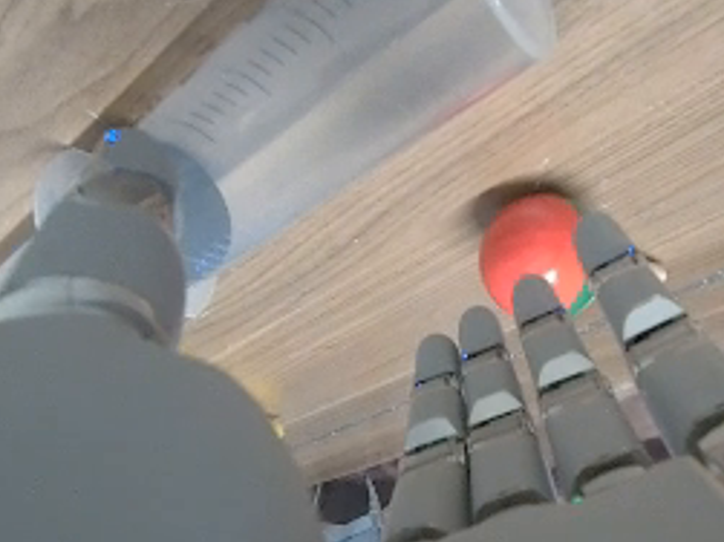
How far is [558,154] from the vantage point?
285 mm

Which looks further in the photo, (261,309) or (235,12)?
(261,309)

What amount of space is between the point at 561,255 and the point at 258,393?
0.340 metres

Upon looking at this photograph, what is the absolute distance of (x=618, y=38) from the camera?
225mm

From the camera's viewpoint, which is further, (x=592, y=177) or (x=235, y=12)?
(x=592, y=177)

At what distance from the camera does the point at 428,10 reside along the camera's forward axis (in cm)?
15.3

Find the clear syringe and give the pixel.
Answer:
(315, 64)

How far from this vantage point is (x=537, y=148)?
0.915 feet

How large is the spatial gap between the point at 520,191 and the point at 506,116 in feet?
0.193

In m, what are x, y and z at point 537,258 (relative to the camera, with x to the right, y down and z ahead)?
(0.079, -0.005, 0.279)

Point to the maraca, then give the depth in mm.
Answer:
[529, 249], 281 mm

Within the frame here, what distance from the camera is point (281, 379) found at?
52.4 centimetres

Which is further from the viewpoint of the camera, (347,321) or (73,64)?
(347,321)

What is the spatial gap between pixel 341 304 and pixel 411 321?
0.061m

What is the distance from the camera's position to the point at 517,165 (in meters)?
0.287

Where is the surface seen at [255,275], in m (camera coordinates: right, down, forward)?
(-0.053, 0.004, 0.352)

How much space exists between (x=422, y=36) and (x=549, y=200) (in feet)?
0.497

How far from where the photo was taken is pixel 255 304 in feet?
1.268

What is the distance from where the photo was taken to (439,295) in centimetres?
41.2
